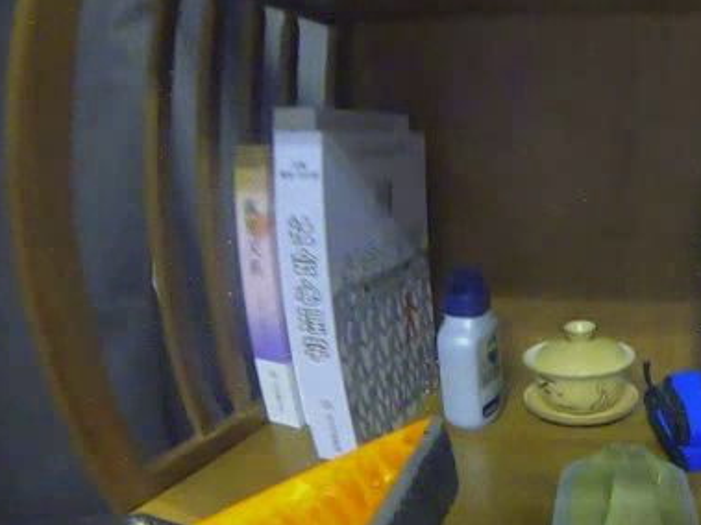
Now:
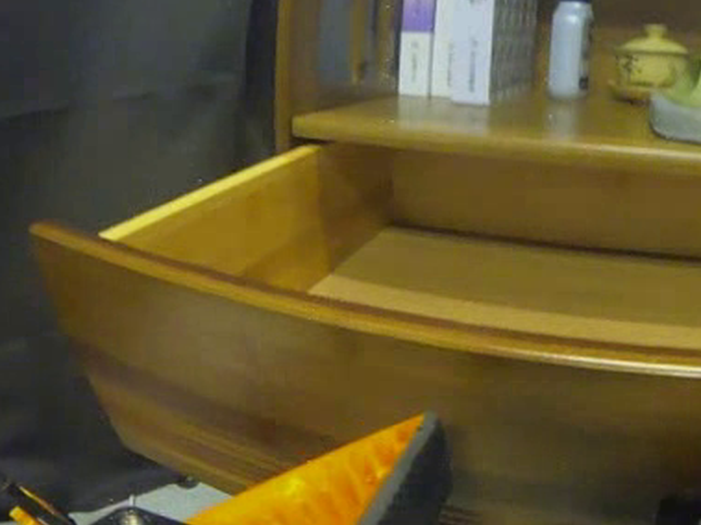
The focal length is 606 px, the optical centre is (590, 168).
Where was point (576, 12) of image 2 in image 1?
[466, 331]
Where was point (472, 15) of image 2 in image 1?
[315, 373]
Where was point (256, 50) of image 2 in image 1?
hidden
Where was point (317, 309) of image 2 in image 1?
out of view
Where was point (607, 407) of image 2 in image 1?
out of view
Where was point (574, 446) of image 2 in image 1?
out of view
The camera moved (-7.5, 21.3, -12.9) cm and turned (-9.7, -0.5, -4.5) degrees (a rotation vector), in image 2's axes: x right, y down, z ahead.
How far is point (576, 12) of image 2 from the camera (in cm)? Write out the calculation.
Same point in image 1: (466, 331)
Lens distortion: too large to triangulate
Estimated depth ≈ 53.3 cm
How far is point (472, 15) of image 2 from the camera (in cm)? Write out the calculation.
Same point in image 1: (315, 373)
Lens distortion: too large to triangulate
Estimated depth ≈ 46.6 cm
